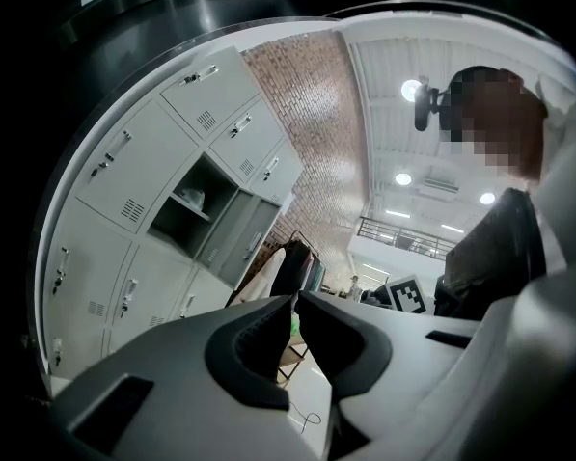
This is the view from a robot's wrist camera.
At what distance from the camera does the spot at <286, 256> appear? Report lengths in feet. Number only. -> 4.9
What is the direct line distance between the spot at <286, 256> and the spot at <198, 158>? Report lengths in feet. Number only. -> 3.9
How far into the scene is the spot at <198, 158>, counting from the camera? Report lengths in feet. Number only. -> 1.7
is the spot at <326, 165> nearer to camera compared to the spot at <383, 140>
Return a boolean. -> true
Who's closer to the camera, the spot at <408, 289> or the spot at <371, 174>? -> spot at <408, 289>
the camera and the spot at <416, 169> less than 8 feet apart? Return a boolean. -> false
